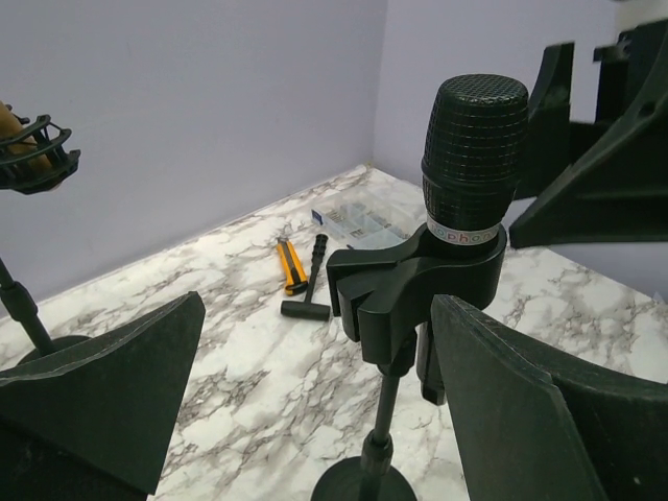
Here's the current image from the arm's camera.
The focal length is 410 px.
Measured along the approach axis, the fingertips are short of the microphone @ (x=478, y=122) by 2.4 inches.
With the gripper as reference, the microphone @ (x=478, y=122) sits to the right.
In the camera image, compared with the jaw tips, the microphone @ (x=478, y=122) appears higher.
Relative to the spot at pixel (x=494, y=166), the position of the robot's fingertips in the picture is lower.
